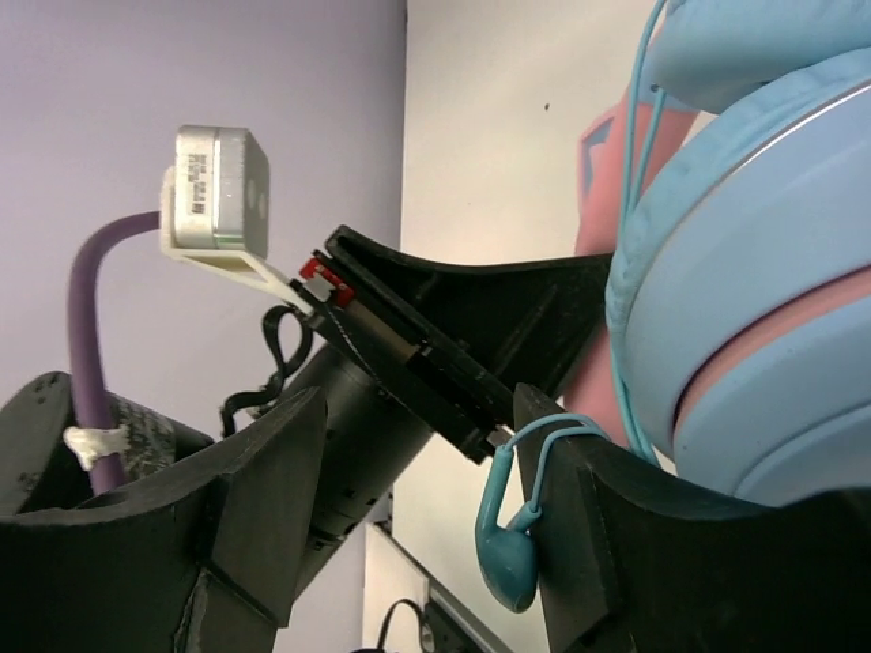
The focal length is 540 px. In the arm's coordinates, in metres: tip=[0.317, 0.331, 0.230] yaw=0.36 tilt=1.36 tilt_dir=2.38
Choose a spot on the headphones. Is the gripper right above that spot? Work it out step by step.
Headphones: pixel (739, 289)
Where the gripper would land: (829, 409)
Offset right in the image ≈ 0.080 m, after correcting for the viewing angle (in raw pixels, the point is left of the landing spot)
Offset up in the image ≈ 0.014 m
Image right, in the arm's axes = (cos(yaw), sin(yaw)) = (cos(0.36), sin(0.36)) = (0.936, 0.352)
Image up, in the arm's axes = (-sin(yaw), cos(yaw)) = (-0.352, 0.936)
Move = offset right * image right + offset up * image up = 0.080 * (0.936, 0.352) + 0.014 * (-0.352, 0.936) = (0.070, 0.041) m
New position = tip + move = (0.317, 0.331) + (0.070, 0.041) = (0.387, 0.372) m
Distance to move = sqrt(0.070^2 + 0.041^2) = 0.081 m
Lined up (within 0.02 m)? 0.081 >= 0.02, so no
